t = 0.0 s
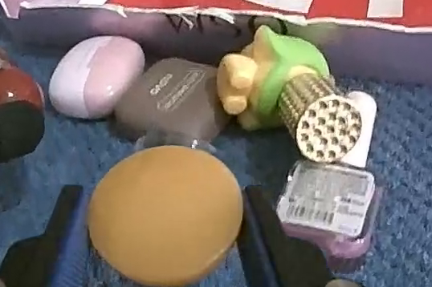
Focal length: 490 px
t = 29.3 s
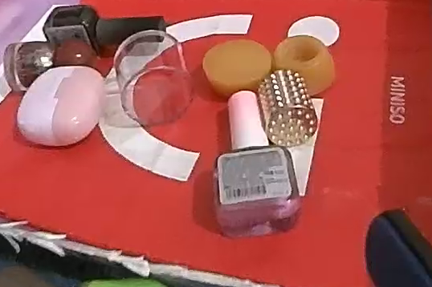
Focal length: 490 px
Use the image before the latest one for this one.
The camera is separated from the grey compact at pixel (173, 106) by 9 inches.
